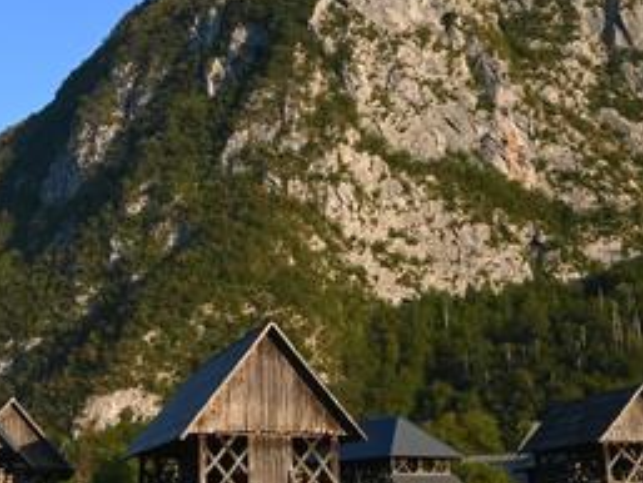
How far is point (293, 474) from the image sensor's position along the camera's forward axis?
49.2 metres

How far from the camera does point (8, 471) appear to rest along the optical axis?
5111cm

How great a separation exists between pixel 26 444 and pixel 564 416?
86.0ft

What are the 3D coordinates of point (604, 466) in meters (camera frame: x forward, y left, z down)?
(57.79, -11.66, 9.43)

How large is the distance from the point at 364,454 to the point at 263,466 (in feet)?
92.6

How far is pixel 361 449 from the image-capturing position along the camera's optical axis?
255 feet

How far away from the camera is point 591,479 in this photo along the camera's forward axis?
203ft

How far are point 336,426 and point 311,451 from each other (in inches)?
54.9

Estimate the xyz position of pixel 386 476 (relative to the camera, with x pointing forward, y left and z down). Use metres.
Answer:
(75.47, -3.47, 13.25)

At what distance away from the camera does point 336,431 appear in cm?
4978

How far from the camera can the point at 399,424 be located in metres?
77.6

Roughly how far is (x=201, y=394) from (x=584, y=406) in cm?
2067

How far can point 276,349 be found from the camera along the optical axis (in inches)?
1959

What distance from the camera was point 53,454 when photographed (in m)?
64.9

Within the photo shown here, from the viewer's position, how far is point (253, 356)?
4894cm

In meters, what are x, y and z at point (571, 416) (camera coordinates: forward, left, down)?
(63.33, -11.38, 8.08)

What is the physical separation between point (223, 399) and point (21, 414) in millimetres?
21241
